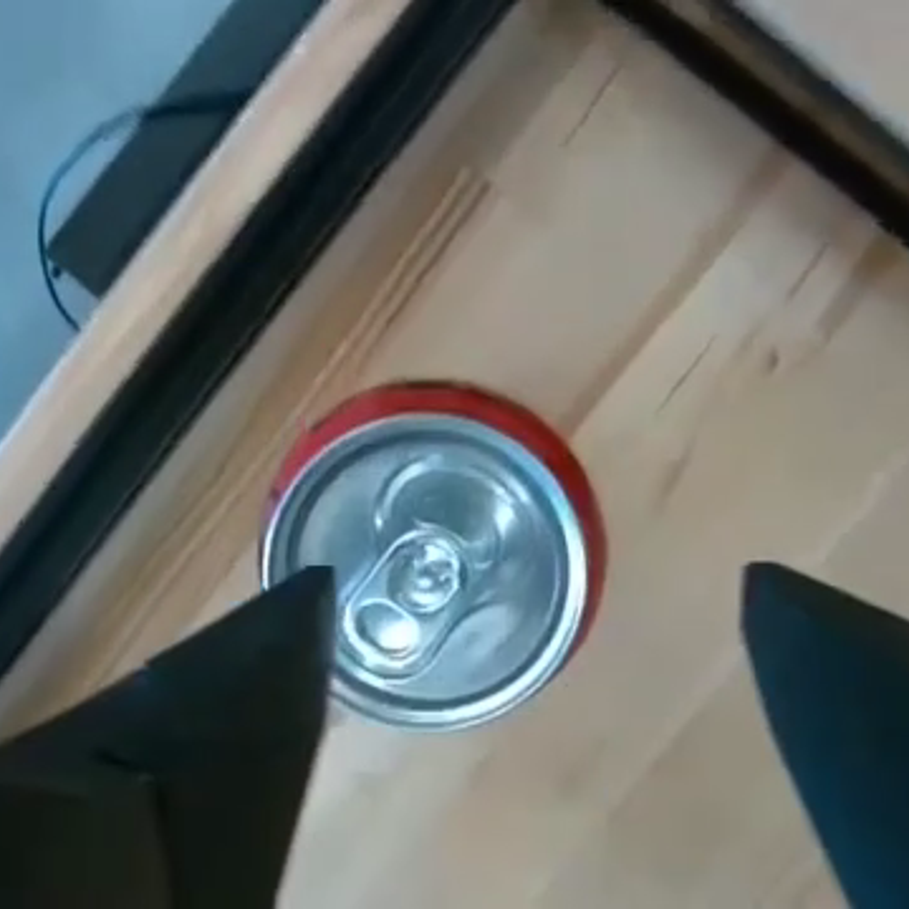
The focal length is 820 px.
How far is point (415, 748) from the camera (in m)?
0.26
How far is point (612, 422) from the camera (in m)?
0.25
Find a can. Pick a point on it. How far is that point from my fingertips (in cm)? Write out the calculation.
Where the fingertips would meet: at (548, 605), depth: about 11.0 cm
Can: at (430, 491), depth: about 12.7 cm
Forward = object depth - fingertip depth = 12.7 - 11.0 = 1.7 cm
Right of the fingertips: about -1.7 cm
Down from the fingertips: about -1.5 cm
Total distance = sqrt(forward^2 + right^2 + down^2) = sqrt(1.7^2 + (-1.7)^2 + (-1.5)^2) = 2.8 cm
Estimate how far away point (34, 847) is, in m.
0.04
